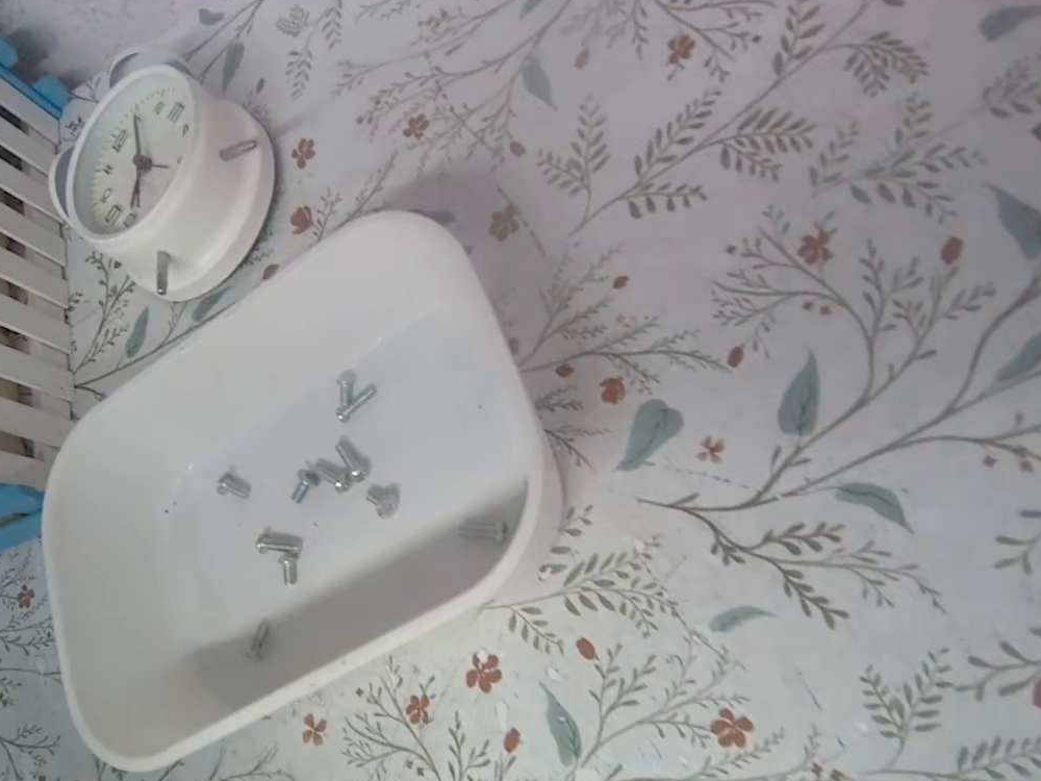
How far into the scene is the clock, counting from the camera?
a) 18 centimetres
b) 38 centimetres
b)
Before the grasp: does the clock fit within a 8 centimetres grip aperture?
a) No
b) Yes
a)
